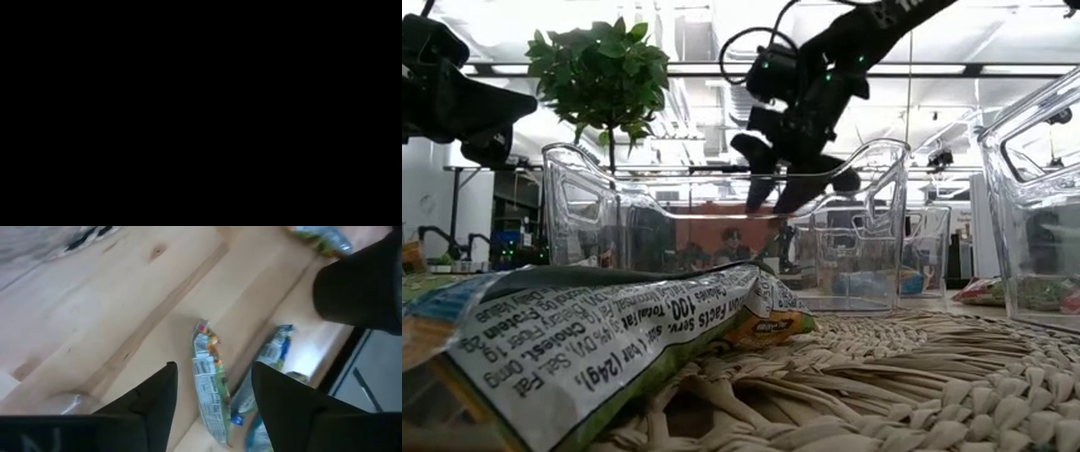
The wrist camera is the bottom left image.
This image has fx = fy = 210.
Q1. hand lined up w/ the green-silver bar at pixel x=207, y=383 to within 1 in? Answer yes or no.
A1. No

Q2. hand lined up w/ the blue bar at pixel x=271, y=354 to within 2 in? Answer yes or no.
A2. No

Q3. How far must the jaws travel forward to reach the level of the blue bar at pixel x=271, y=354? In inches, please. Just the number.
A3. 4.5

